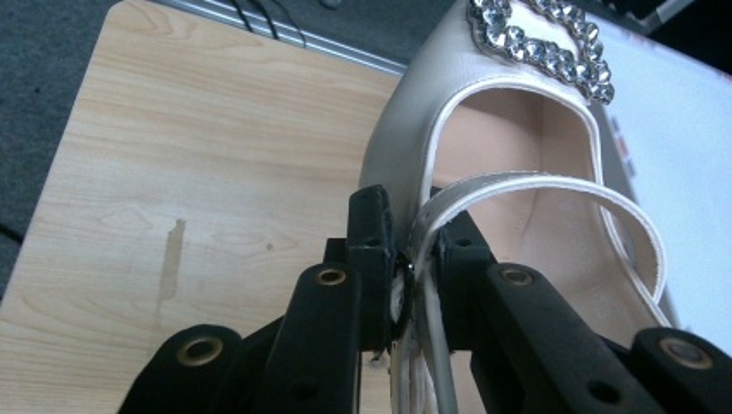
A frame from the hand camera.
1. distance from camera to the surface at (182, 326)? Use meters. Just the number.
0.235
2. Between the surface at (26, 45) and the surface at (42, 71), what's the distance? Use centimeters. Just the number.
7.3
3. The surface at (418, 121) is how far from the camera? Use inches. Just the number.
5.1
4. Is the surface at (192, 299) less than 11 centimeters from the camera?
no
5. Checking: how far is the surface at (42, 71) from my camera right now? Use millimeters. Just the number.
840
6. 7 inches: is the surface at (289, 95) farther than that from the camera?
yes
